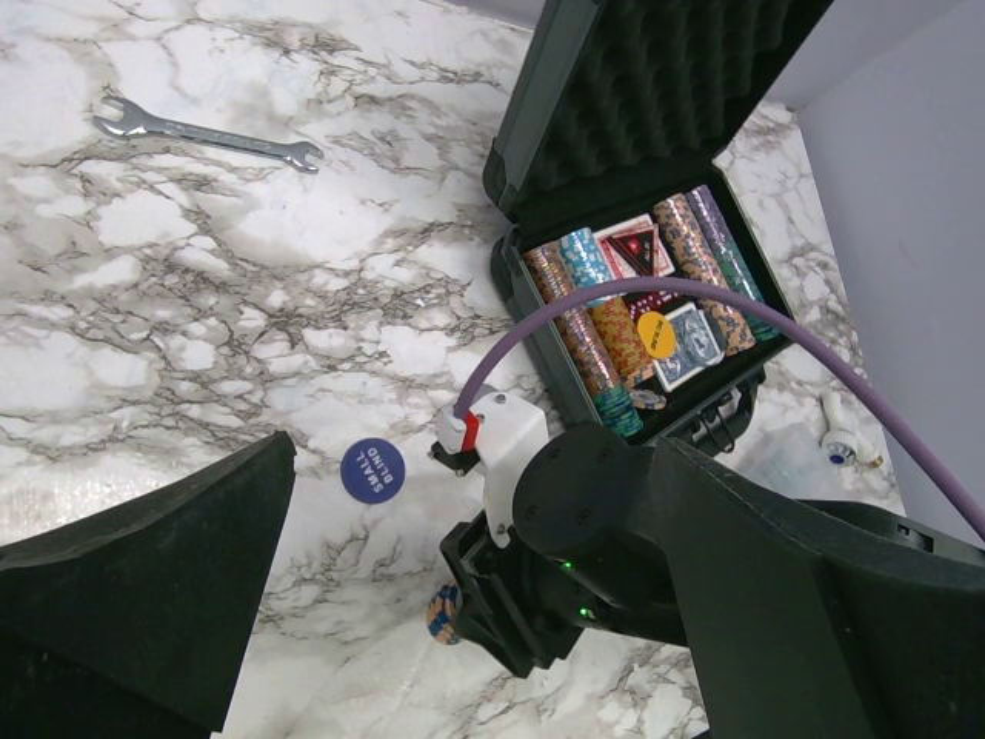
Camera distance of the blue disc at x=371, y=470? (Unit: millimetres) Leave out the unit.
439
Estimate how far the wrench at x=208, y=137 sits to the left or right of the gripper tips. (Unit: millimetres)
204 to the left
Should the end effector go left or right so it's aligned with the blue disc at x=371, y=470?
left
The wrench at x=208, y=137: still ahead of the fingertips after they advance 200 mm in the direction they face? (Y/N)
Y.
